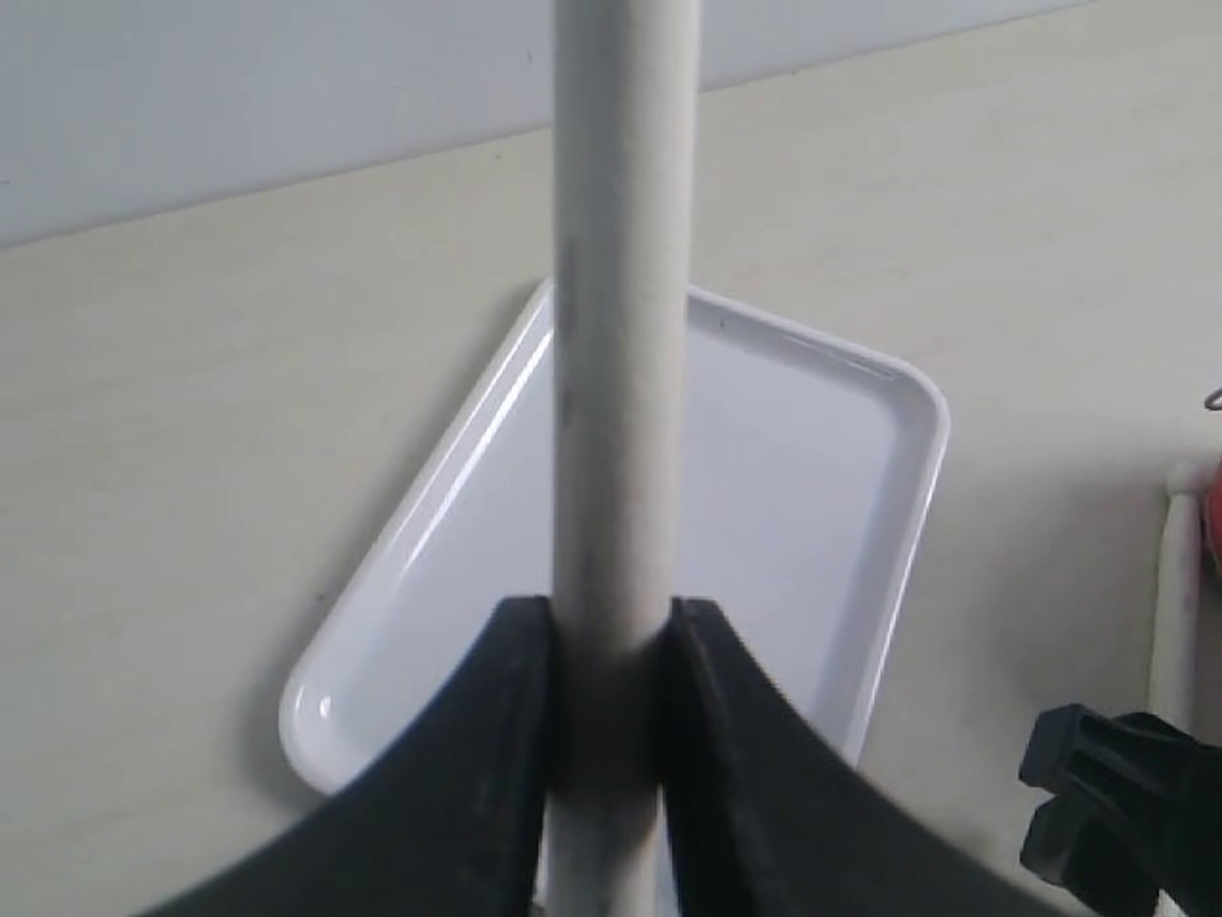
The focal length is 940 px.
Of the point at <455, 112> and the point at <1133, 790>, the point at <455, 112> is lower.
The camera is 13.9 inches above the table.
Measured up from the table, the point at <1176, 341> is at 0.0 inches.
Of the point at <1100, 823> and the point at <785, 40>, the point at <1100, 823> is higher.
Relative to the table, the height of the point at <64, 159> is 1.6 inches.
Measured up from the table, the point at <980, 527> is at 0.0 inches.
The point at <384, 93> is 1.6 inches above the table.
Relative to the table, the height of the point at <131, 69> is 3.1 inches.
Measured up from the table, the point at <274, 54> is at 2.9 inches.
